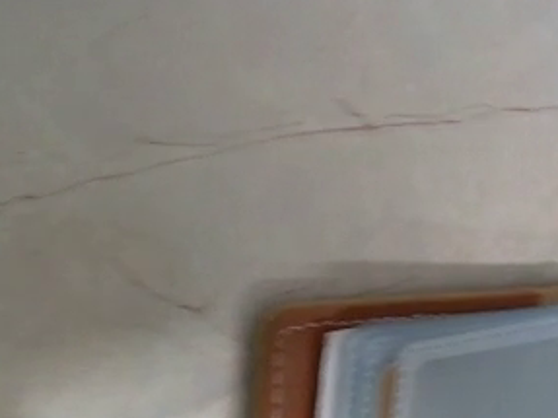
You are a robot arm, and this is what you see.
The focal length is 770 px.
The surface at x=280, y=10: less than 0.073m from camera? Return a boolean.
False
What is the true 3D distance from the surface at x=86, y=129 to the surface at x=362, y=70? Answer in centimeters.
Just about 4.4cm.
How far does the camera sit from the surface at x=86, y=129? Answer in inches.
4.1in.
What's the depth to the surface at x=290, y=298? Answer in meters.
About 0.123m from the camera.
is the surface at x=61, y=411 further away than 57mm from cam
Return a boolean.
True
